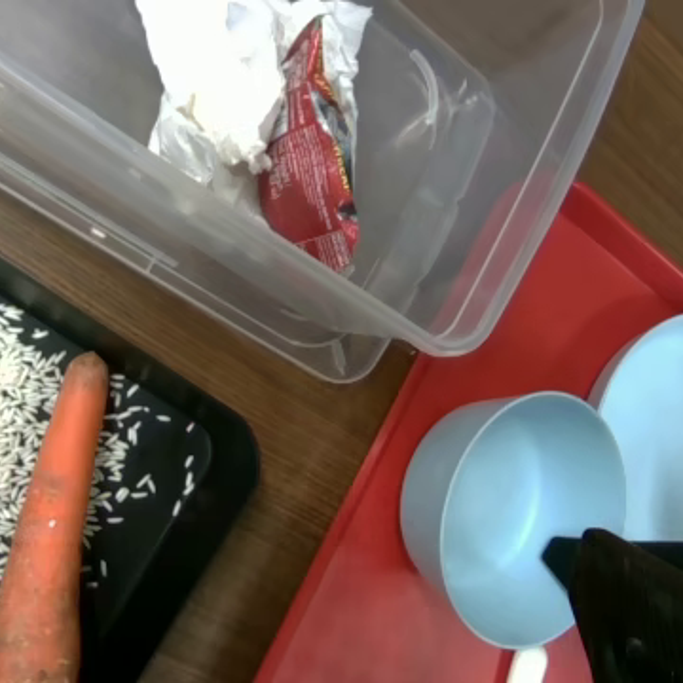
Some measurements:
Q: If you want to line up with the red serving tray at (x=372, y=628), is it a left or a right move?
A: right
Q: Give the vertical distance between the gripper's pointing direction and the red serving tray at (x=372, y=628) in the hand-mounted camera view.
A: down: 19.4 centimetres
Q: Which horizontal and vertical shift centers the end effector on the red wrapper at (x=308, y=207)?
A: right: 1.3 centimetres, then up: 1.1 centimetres
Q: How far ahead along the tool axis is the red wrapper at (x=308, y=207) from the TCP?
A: ~17.9 centimetres
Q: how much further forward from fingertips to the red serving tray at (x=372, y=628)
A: ~14.4 centimetres
